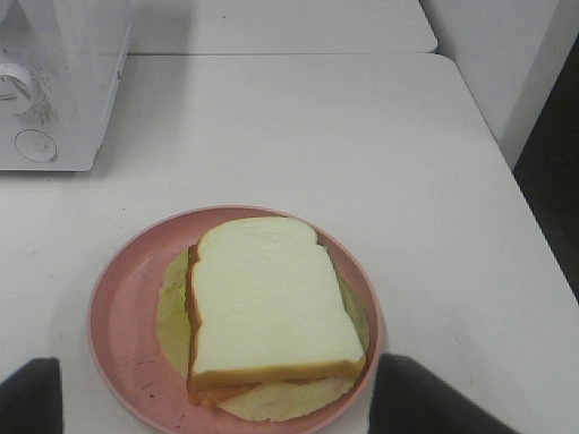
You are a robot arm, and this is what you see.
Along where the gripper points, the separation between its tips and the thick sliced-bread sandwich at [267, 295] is 244 mm.
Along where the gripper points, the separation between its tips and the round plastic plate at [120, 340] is 264 mm.
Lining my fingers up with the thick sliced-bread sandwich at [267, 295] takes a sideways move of 40 mm right.
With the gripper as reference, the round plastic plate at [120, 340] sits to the left.
